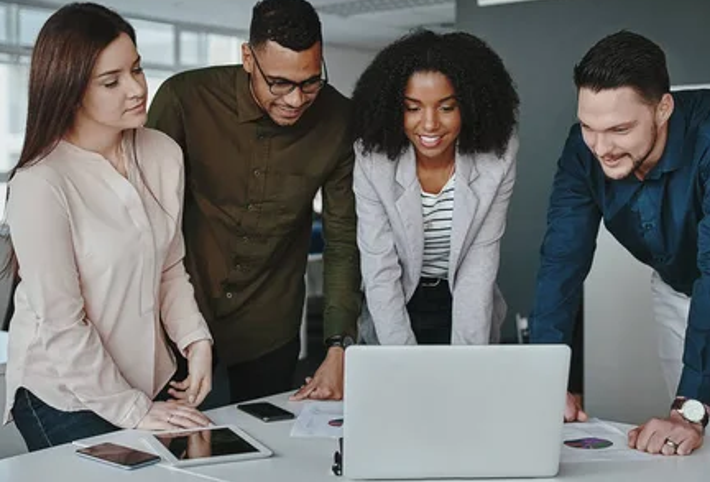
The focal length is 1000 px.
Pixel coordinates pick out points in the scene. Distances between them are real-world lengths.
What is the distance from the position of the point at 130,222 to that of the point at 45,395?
14.3 inches

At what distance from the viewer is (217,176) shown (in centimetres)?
245

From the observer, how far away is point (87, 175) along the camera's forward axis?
197 cm

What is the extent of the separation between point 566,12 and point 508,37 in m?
0.40

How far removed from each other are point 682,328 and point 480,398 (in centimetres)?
110

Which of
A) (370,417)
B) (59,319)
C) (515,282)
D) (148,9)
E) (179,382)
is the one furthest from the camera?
(148,9)

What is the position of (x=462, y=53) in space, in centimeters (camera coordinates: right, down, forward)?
(25, -44, 232)

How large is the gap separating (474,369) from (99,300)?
0.80 meters

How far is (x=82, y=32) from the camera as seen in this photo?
193 centimetres

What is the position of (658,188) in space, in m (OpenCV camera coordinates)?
(0.66, -0.11, 2.14)

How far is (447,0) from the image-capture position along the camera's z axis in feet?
28.8

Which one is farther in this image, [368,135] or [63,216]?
[368,135]

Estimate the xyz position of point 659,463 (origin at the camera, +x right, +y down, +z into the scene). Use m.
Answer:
(0.53, 0.38, 1.72)

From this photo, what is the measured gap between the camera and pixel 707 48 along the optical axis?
511 centimetres

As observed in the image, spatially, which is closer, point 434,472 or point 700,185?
point 434,472

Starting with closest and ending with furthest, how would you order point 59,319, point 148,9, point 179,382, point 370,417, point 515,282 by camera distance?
1. point 370,417
2. point 59,319
3. point 179,382
4. point 515,282
5. point 148,9

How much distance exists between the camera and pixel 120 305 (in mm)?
1996

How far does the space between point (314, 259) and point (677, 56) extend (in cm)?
248

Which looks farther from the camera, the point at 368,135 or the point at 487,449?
the point at 368,135

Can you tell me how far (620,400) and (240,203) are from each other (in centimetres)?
243

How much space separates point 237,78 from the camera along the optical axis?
2468mm

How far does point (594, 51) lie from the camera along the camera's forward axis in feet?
6.51

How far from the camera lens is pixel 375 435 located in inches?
62.8
